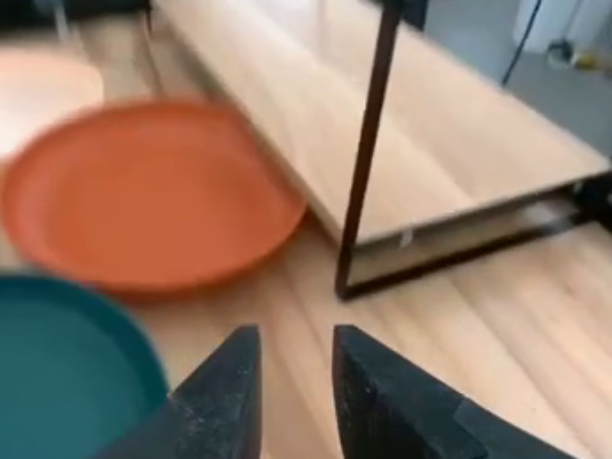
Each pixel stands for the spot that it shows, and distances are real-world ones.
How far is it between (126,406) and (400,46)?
1.244 ft

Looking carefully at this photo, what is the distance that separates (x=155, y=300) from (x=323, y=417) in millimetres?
115

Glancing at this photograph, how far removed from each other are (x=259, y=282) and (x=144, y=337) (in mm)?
93

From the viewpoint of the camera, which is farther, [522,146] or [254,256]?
[522,146]

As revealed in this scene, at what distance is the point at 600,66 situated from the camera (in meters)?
2.289

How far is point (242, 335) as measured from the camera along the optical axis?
0.333ft

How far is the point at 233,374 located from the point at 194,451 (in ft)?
0.074

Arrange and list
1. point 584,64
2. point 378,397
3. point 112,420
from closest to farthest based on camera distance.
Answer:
point 378,397
point 112,420
point 584,64

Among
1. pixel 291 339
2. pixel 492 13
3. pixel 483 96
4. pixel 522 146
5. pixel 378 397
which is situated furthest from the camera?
pixel 492 13

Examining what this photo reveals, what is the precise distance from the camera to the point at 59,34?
58.1cm

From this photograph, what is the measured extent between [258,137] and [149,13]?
0.332 m

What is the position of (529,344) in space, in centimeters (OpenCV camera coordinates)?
(12.1, 6.3, 32.6)

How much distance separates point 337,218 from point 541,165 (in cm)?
14.7

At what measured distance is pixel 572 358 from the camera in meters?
0.321

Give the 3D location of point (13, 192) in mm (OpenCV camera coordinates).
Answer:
(-192, -25, 358)

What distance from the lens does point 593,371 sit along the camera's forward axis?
1.038ft

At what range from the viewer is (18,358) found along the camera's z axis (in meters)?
0.274

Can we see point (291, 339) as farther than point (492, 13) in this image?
No

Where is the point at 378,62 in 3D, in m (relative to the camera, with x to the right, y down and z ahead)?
(0.029, -0.069, 0.244)

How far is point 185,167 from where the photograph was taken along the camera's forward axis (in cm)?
42.3

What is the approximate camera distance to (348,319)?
32.5cm

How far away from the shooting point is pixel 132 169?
1.365 feet

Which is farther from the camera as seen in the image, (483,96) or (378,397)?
(483,96)
